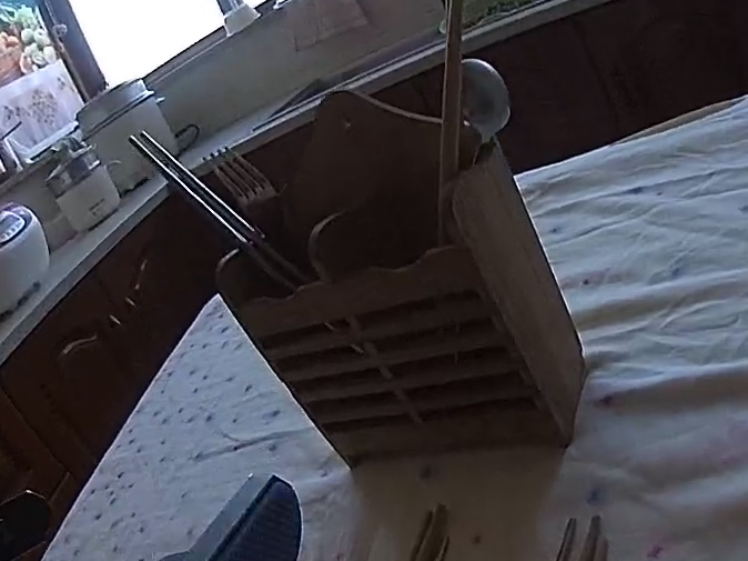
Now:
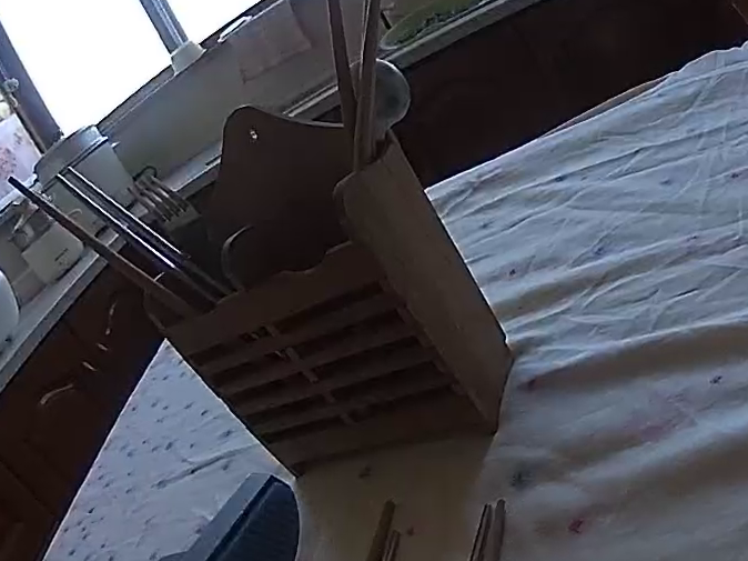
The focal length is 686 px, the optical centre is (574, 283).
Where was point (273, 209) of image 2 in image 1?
[359, 198]
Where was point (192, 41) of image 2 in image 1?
[247, 5]
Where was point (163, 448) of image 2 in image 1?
[201, 420]
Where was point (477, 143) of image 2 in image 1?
[529, 138]
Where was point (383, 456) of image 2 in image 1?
[447, 457]
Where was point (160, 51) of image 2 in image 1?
[214, 11]
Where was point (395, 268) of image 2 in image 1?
[493, 276]
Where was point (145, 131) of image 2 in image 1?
[192, 90]
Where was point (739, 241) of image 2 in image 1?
out of view
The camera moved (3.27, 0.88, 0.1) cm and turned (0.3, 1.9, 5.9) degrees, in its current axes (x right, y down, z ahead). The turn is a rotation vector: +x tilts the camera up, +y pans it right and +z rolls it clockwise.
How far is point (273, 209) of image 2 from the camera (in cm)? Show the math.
Same point in image 1: (359, 198)
Lens distortion: too large to triangulate
Depth ≈ 33.3 cm
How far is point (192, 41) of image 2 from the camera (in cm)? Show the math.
Same point in image 1: (247, 5)
Lens distortion: too large to triangulate
Depth ≈ 183.6 cm
